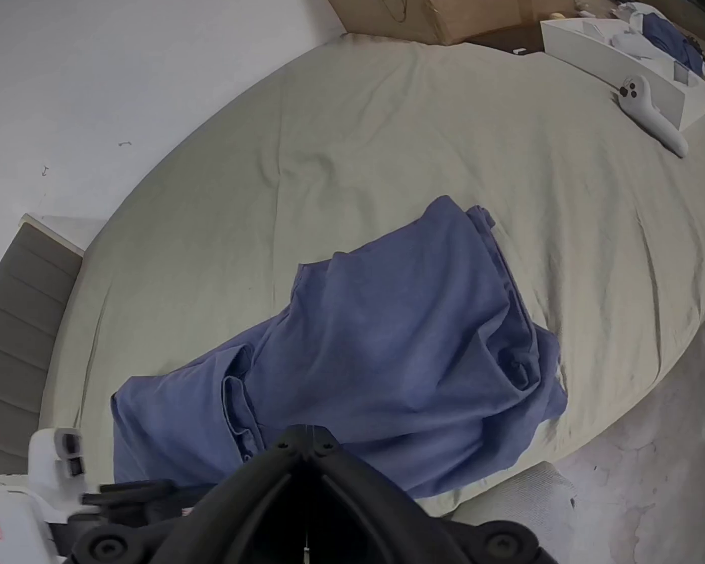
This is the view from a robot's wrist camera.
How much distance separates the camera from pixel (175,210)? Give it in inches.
20.0
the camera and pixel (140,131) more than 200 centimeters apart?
nope
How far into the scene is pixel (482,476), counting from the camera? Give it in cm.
14.2
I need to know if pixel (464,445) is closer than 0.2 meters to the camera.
yep
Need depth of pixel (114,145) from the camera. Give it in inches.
30.0
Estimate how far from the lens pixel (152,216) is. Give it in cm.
57.6
